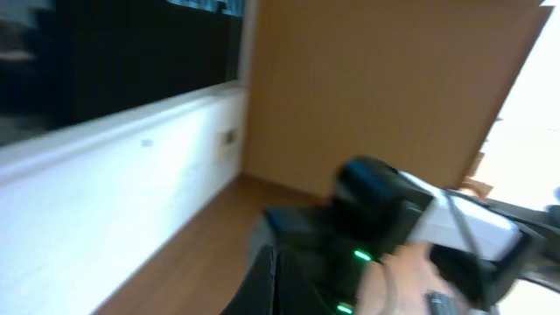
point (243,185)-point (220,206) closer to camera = point (220,206)
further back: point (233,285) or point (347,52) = point (347,52)
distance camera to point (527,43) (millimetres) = 814
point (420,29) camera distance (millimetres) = 879
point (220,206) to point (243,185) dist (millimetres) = 177
